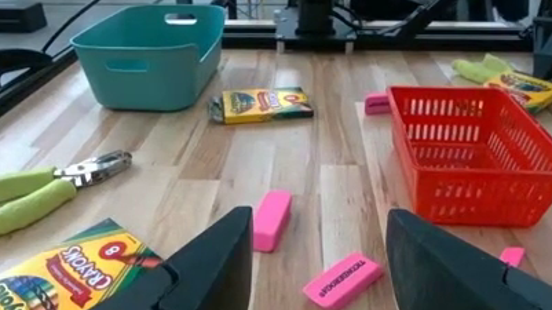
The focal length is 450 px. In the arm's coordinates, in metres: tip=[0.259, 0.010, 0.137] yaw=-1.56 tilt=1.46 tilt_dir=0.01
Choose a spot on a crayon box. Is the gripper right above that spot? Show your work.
Crayon box: at (65, 272)
Spot straight below the gripper: below the image
Gap right in the image: about -0.152 m
Gap up in the image: about 0.137 m
Image right, in the arm's axes = (cos(yaw), sin(yaw)) = (cos(-1.56), sin(-1.56)) = (0.011, -1.000)
Image up, in the arm's axes = (-sin(yaw), cos(yaw)) = (1.000, 0.011)
Move = gap right * image right + gap up * image up = -0.152 * (0.011, -1.000) + 0.137 * (1.000, 0.011) = (0.135, 0.154) m
Target = tip + move = (0.259, 0.010) + (0.135, 0.154) = (0.394, 0.164) m
Length of the move = sqrt(0.135^2 + 0.154^2) = 0.205 m
Lined up (within 0.02 m)? 0.205 >= 0.02, so no
